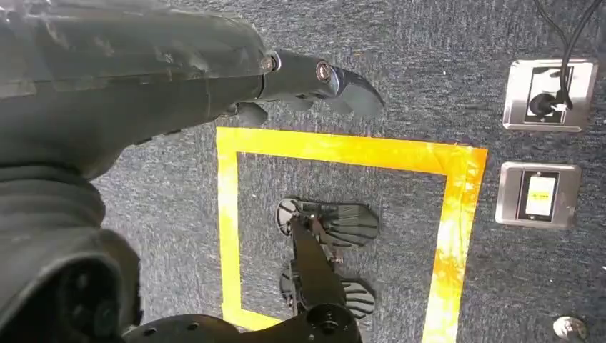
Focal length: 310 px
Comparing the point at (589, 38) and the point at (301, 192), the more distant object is the point at (301, 192).
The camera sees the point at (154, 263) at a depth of 81.2 centimetres.
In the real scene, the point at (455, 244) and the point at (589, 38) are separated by 37.2 centimetres, point to point.
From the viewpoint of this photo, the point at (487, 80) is 48.9 centimetres away.
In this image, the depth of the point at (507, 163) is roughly 50.4 centimetres.
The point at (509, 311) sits 55.0 centimetres from the camera.
